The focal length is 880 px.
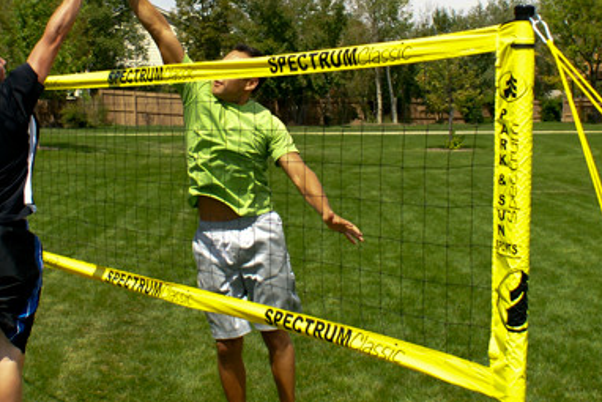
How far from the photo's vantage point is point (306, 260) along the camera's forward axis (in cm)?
1161

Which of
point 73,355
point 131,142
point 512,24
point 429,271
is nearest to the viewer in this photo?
point 512,24

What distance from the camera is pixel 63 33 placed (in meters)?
4.12

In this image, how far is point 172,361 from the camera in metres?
7.62

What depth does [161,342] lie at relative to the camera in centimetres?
819

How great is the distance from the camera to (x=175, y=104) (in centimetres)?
1587

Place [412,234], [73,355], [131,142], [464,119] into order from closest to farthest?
1. [73,355]
2. [412,234]
3. [131,142]
4. [464,119]

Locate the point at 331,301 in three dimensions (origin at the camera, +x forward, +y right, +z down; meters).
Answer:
(9.77, 0.35, 1.13)

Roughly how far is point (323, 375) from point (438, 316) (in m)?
2.36

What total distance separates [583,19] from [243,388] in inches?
1878

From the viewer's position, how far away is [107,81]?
5.15 metres

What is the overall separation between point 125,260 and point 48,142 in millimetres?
2762

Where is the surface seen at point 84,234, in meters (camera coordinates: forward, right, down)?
(13.83, -3.37, 0.52)

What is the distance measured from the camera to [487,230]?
14.3m

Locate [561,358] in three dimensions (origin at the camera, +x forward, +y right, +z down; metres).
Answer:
(7.47, 2.26, 1.36)

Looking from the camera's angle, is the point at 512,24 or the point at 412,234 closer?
the point at 512,24

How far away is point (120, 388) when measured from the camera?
7.01 metres

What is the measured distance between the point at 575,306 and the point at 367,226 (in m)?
5.32

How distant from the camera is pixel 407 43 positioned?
3.36 metres

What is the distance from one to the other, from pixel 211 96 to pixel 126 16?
193ft

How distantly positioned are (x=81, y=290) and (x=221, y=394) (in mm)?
4098

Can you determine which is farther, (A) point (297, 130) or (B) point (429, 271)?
(B) point (429, 271)

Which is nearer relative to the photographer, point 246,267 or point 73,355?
point 246,267
